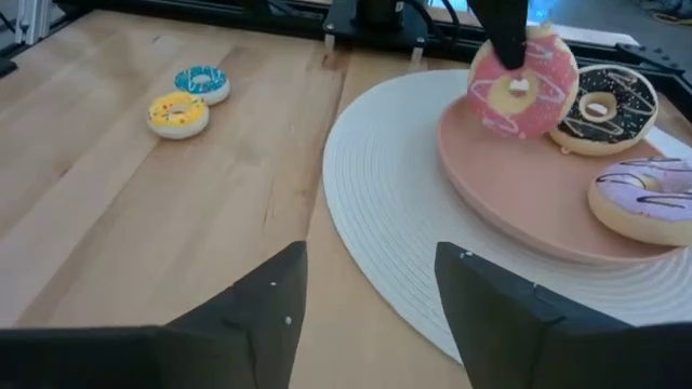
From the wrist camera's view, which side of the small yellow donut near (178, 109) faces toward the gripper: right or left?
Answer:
right
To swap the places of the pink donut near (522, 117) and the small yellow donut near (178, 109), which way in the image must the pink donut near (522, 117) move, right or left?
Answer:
left
